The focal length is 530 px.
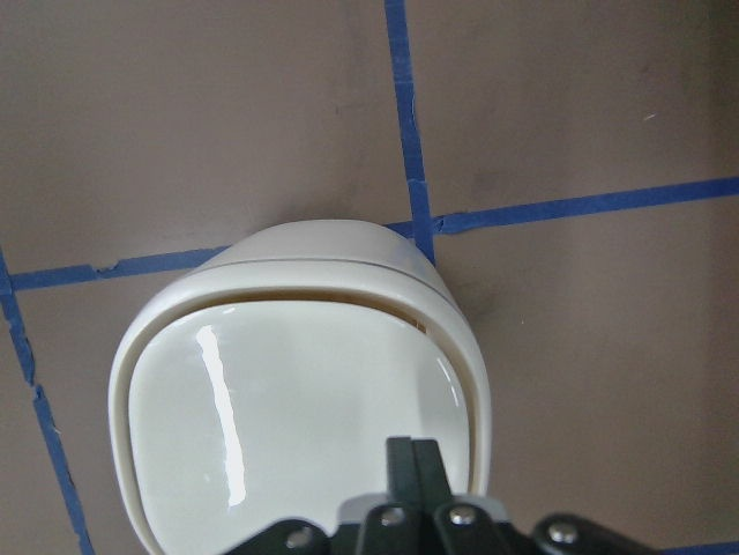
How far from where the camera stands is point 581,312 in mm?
308

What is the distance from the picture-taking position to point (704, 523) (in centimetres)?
34.6

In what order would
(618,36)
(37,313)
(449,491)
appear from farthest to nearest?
(37,313) → (618,36) → (449,491)

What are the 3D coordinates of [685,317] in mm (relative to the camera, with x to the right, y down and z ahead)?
(179, 25, 308)

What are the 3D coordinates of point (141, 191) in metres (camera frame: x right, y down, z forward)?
(-0.129, -0.045, 0.292)

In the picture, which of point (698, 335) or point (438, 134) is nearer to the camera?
point (438, 134)

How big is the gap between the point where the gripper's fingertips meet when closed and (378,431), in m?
0.020

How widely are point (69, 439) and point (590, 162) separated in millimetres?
351

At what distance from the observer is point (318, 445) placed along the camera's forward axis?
17.6 centimetres

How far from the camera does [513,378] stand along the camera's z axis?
1.048 feet

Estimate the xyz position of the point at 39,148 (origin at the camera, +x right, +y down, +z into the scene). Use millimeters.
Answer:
(-182, -68, 286)

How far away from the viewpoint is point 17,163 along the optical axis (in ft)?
0.947

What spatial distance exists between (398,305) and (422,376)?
24 mm

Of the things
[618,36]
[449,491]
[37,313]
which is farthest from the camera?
[37,313]

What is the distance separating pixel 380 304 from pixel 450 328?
2.4 centimetres

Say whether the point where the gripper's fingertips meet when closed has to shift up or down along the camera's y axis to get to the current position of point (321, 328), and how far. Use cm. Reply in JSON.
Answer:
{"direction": "up", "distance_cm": 4.3}

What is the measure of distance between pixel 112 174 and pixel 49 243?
0.056 meters

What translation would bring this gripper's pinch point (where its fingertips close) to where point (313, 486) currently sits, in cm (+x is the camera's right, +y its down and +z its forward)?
(-3.2, 1.2, 2.1)

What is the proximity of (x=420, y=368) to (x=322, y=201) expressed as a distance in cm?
14.9

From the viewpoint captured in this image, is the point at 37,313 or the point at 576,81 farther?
the point at 37,313

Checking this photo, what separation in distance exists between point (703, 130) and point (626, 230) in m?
0.064

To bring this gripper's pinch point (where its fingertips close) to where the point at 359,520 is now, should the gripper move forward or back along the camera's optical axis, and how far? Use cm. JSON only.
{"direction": "back", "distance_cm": 2.7}

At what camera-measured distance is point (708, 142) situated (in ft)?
0.927

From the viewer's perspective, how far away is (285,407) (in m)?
0.172

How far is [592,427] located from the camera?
327 mm

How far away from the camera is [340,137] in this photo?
284 mm
